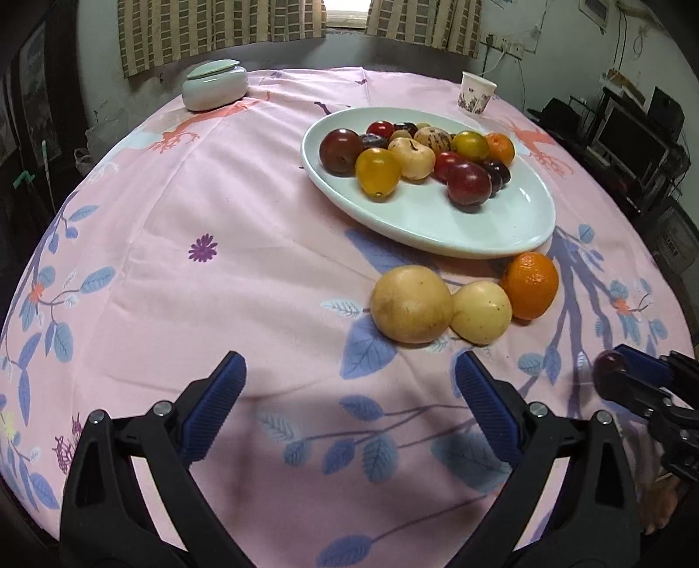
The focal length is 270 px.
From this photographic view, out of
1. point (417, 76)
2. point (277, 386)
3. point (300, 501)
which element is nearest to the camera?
point (300, 501)

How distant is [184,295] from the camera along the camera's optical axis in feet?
0.51

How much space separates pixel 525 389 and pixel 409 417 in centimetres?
7.9

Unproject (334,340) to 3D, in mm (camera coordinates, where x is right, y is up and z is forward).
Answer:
(-8, -35, 145)

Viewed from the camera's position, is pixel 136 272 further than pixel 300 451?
Yes

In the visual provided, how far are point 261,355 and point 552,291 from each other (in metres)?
0.18

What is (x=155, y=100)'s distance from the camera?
80.6cm

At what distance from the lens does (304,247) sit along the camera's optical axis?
0.18 metres

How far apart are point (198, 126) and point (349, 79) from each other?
1.142 ft

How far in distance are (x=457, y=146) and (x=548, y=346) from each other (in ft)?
0.66

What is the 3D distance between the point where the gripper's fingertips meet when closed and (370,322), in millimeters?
26

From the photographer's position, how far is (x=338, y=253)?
18.3 centimetres

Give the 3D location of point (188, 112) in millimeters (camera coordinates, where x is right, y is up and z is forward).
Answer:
(-312, 319, 379)

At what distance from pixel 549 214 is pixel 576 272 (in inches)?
2.54

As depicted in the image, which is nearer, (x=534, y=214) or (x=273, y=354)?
(x=273, y=354)

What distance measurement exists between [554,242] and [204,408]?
0.30 m

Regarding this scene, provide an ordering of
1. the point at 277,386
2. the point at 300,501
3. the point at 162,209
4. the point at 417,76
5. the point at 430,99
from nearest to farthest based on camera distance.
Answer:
1. the point at 300,501
2. the point at 277,386
3. the point at 162,209
4. the point at 430,99
5. the point at 417,76

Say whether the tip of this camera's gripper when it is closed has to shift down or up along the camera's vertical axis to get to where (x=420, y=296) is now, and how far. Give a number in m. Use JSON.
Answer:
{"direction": "up", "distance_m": 0.025}

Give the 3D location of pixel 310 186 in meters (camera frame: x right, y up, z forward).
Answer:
(-0.035, 0.081, 0.229)

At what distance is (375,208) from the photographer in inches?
8.18

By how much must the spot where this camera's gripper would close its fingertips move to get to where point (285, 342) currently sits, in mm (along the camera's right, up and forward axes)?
(-35, -1, 12)

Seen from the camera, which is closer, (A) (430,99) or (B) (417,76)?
(A) (430,99)

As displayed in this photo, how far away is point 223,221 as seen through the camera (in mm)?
197

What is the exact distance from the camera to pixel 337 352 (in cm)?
14.1

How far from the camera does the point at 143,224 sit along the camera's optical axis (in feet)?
0.63

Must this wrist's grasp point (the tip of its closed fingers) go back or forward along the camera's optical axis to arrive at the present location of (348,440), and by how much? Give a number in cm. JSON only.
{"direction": "back", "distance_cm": 1.8}

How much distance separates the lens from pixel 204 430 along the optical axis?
6.8 centimetres
